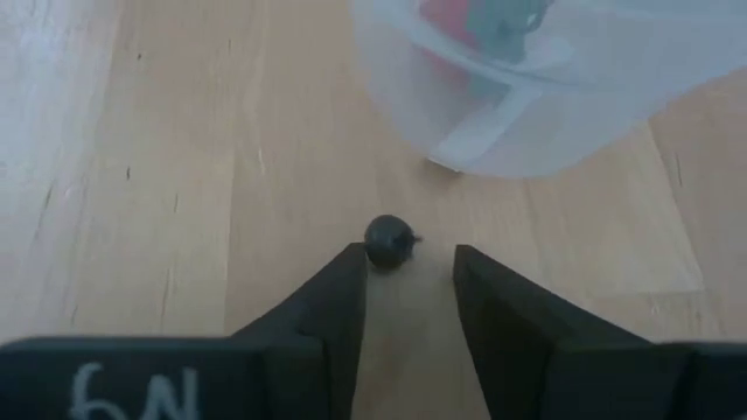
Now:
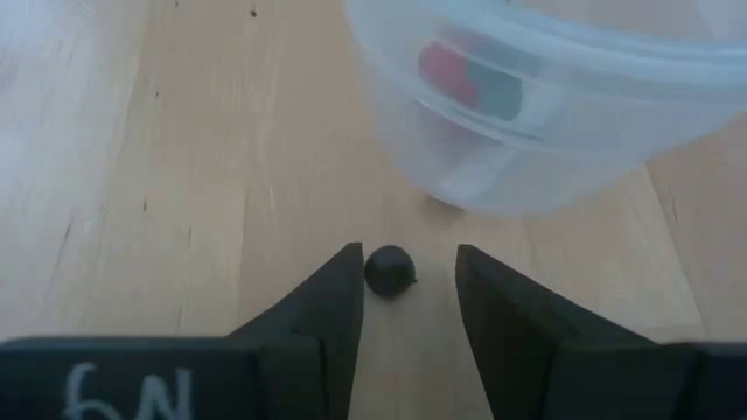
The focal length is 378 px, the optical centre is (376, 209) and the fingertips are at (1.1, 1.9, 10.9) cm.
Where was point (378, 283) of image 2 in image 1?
[375, 256]
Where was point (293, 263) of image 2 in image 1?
[285, 235]
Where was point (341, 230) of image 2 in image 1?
[335, 200]
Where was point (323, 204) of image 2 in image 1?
[316, 173]
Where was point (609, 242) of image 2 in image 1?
[612, 204]
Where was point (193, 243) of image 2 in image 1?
[179, 215]
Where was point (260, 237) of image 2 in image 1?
[251, 209]
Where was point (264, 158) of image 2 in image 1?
[253, 122]
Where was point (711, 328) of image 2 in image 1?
[714, 294]
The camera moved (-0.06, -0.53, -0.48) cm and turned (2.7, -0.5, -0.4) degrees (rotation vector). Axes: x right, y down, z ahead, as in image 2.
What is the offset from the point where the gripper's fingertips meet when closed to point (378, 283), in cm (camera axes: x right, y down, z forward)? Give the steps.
Match in image 1: (375, 256)
Lens distortion: small
Corrected for the turn = (375, 256) rotated by (-2.7, 0.5, 0.4) degrees = (378, 274)
Disparity in y = 274 - 283 = -9 px, too small to triangulate
Depth by eye ≈ 11.5 cm
Right of the camera = (x - centre x) × depth / focal length = (378 - 376) × 11.5 / 378 = 0.1 cm
Down from the camera = (y - centre y) × depth / focal length = (283 - 209) × 11.5 / 378 = 2.3 cm
From the fingertips = (right, down, depth) - fingertips = (0.1, 2.3, 11.5) - (1.1, 1.9, 10.9) = (-1.0, 0.4, 0.6) cm
Between the fingers? yes
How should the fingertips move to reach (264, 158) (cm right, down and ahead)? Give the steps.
Match in image 1: (253, 122)
Lens distortion: small
Corrected for the turn = (253, 122) rotated by (-2.7, 0.5, 0.4) degrees = (258, 140)
Disparity in y = 140 - 158 = -18 px
Pixels from centre = 140 - 209 = -69 px
Depth = (focal length × move down - pixels from centre × move ahead) / disparity = (378 × (-0.53) - (-69) × (-0.48)) / (-18) = (-200.34 - 33.12) / (-18) = -233.46 / (-18) = 13.0 cm
Right of the camera = (x - centre x) × depth / focal length = (264 - 376) × 13.0 / 378 = -3.9 cm
Down from the camera = (y - centre y) × depth / focal length = (158 - 209) × 13.0 / 378 = -1.8 cm
From the fingertips = (right, down, depth) - fingertips = (-3.9, -1.8, 13.0) - (1.1, 1.9, 10.9) = (-5.0, -3.7, 2.1) cm
Between the fingers? no
